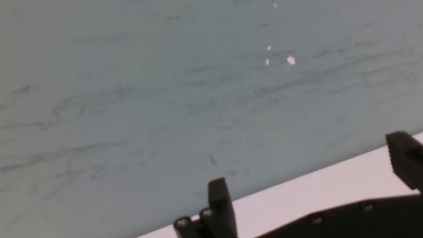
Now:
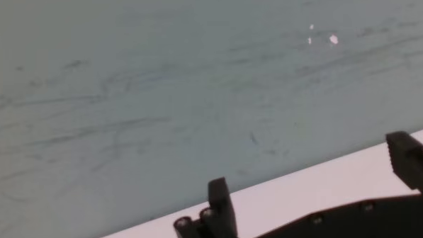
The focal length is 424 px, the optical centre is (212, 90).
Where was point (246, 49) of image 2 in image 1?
[203, 72]
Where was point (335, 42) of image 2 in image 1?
[292, 62]
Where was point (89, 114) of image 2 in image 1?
[40, 141]
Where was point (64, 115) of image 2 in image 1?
[14, 142]
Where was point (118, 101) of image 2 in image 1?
[71, 127]
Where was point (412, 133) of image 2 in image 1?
[371, 151]
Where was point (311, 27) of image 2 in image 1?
[268, 48]
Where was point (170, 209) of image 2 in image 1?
[129, 235]
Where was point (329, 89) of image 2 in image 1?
[287, 109]
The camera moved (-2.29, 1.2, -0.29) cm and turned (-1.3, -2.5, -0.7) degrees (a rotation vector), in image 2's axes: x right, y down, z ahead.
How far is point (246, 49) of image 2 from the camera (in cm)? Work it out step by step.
Match in image 1: (203, 72)
Lens distortion: small
Corrected for the turn = (203, 72) rotated by (1.3, 2.5, 0.7) degrees = (222, 62)
Disparity in x = 222 - 246 = -24 px
Pixels from centre = 222 - 212 = 10 px
Depth = (focal length · move right - pixels from centre · move ahead) / disparity = (424 · (-2.29) - 10 · (-0.29)) / (-24) = (-970.96 - (-2.9)) / (-24) = -968.06 / (-24) = 40.3 cm
